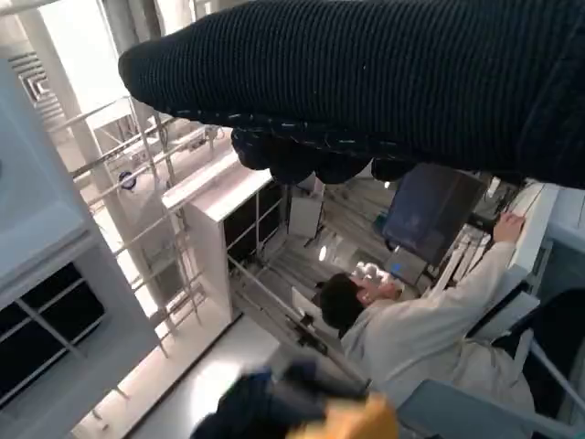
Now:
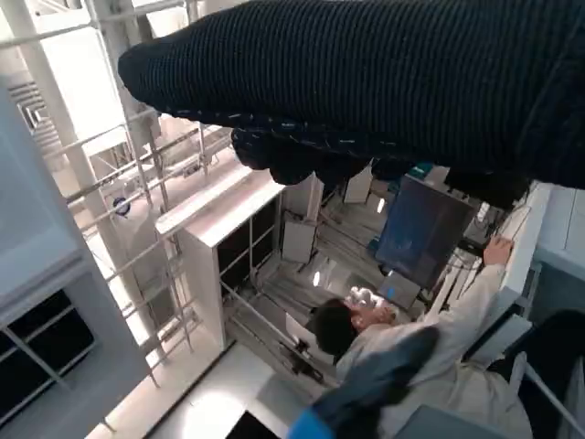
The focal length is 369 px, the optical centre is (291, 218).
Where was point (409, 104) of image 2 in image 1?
on the gripper
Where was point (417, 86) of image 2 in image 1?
on the gripper
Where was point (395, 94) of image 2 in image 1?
on the gripper
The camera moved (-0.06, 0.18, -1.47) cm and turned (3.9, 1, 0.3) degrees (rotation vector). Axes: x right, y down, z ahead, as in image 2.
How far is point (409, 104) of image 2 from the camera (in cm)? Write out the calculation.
Match in image 1: it moves with the camera, so can't triangulate
Depth by eye ≈ 6.3 cm
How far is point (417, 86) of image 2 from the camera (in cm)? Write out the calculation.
Match in image 1: it moves with the camera, so can't triangulate
Depth by eye ≈ 6.2 cm
